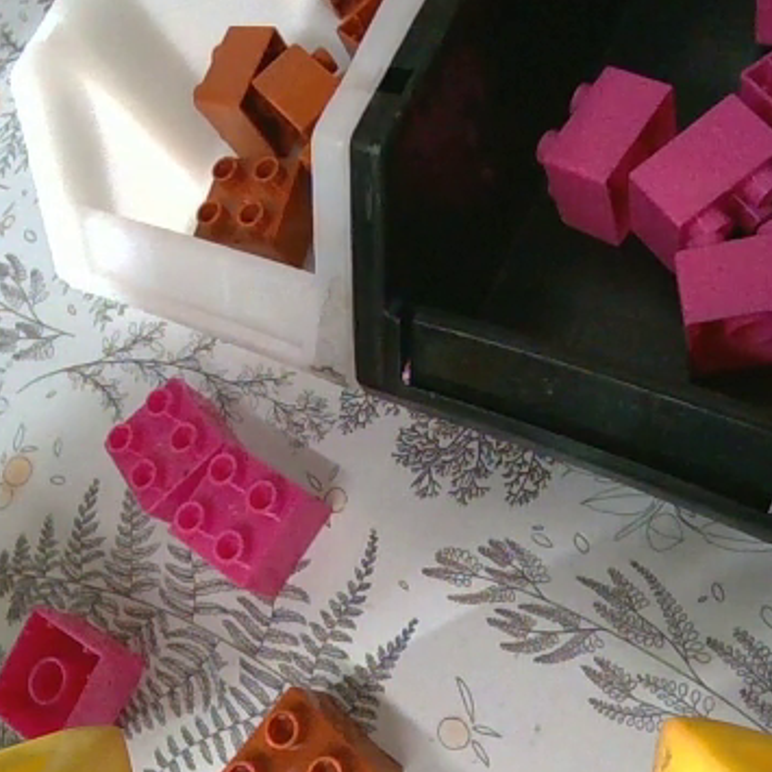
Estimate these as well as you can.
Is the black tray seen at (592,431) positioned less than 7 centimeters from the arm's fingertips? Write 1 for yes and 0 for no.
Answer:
0
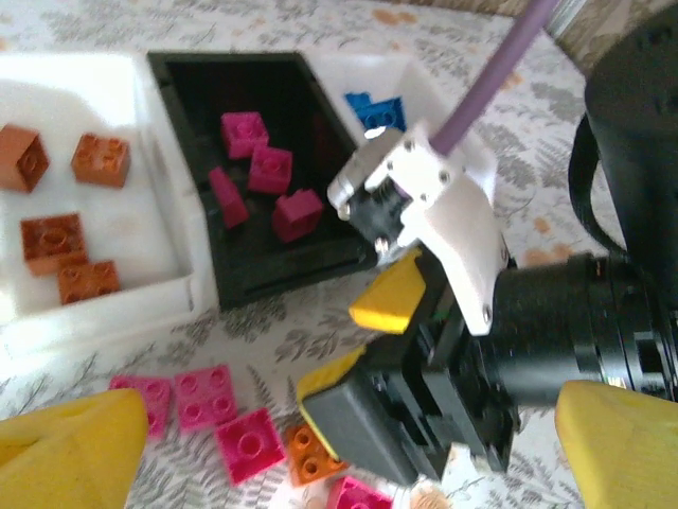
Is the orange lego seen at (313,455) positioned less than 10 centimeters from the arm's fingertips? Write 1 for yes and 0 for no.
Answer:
0
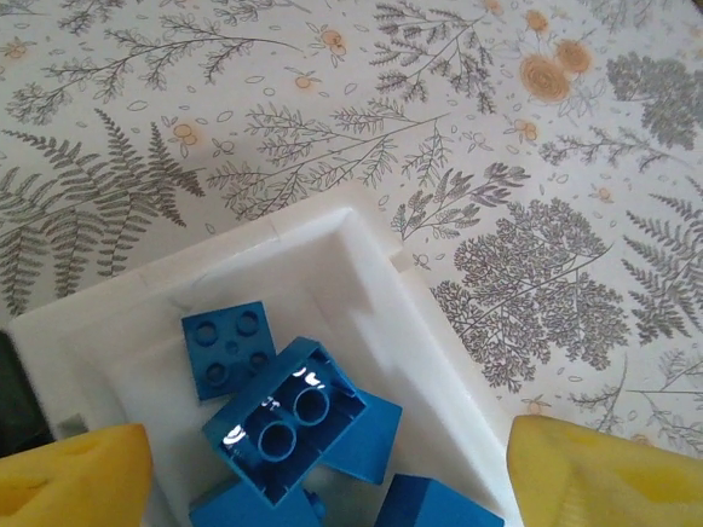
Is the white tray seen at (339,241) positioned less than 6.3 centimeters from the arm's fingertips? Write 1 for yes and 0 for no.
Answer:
0
